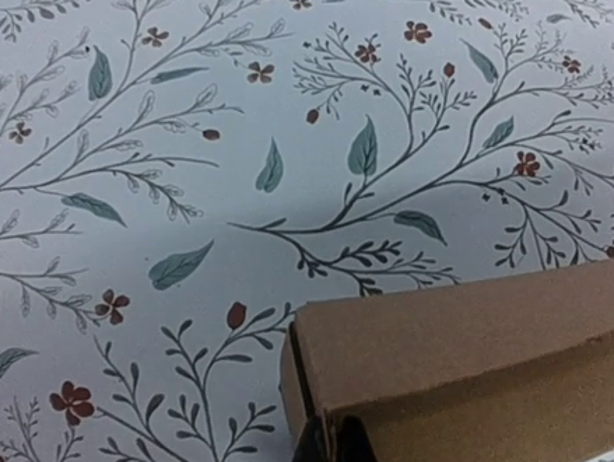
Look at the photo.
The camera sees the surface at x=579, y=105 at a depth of 24.6cm.
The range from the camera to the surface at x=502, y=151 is 23.1cm.
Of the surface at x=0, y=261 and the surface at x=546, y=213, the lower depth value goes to the surface at x=0, y=261.
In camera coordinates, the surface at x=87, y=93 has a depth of 22.0cm.
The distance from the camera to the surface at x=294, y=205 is 21.4cm.
